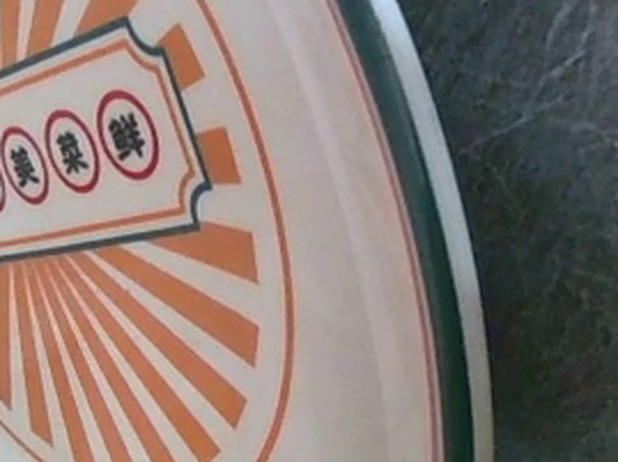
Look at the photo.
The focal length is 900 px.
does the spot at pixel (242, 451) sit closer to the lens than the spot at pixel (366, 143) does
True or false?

False

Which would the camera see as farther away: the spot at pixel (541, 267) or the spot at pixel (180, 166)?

The spot at pixel (180, 166) is deeper.

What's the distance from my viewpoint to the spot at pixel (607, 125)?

Depth: 7.6 cm.

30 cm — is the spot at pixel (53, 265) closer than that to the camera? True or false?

True

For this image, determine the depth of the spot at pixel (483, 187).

The camera is 8.7 cm from the spot at pixel (483, 187).

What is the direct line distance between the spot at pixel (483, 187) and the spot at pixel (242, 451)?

Close to 5.4 cm.

